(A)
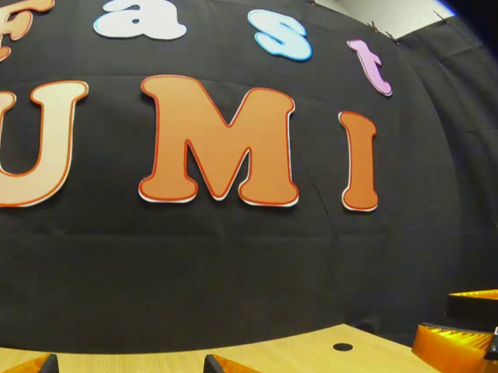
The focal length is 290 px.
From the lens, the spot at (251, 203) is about 0.622 metres away.
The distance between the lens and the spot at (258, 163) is 0.642 metres.
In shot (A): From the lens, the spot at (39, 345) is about 0.423 metres away.
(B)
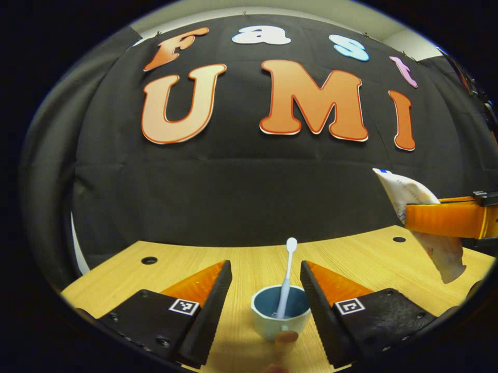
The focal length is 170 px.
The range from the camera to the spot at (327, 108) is 0.472 metres.
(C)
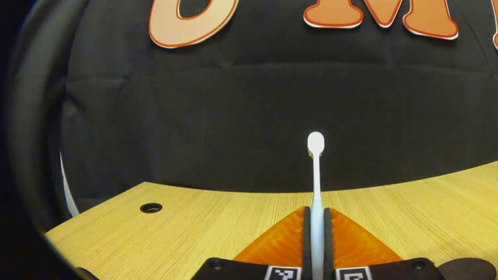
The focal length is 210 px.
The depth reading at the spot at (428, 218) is 0.271 metres.
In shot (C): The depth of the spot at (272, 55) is 0.429 metres.
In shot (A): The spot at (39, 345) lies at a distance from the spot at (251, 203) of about 0.603 metres.
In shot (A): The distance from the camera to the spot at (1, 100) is 0.449 metres.
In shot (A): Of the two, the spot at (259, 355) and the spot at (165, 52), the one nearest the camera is the spot at (259, 355).
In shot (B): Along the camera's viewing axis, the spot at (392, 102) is 0.436 metres out.
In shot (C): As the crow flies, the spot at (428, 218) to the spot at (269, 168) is 0.372 metres.
